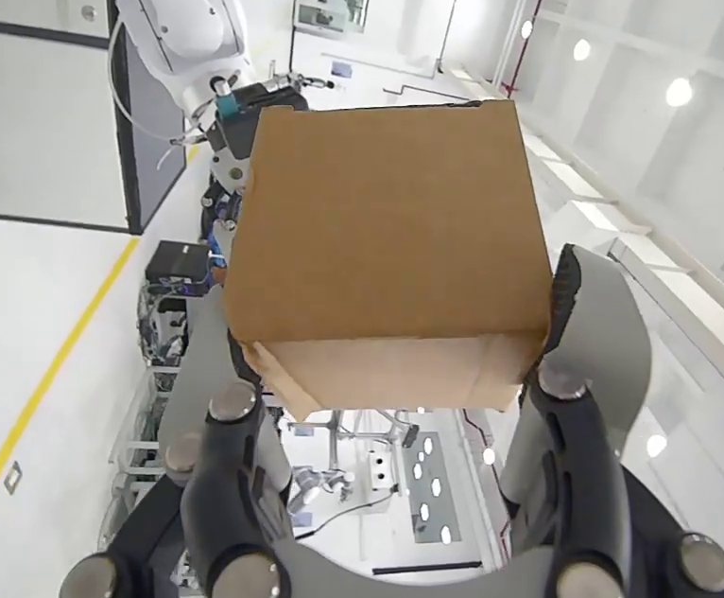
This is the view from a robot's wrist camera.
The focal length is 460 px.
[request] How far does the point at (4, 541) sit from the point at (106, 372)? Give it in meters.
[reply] 1.29 metres
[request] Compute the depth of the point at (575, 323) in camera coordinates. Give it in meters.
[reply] 0.09 metres
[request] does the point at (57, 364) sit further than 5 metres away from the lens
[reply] No
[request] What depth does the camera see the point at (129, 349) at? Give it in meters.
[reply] 3.79 metres
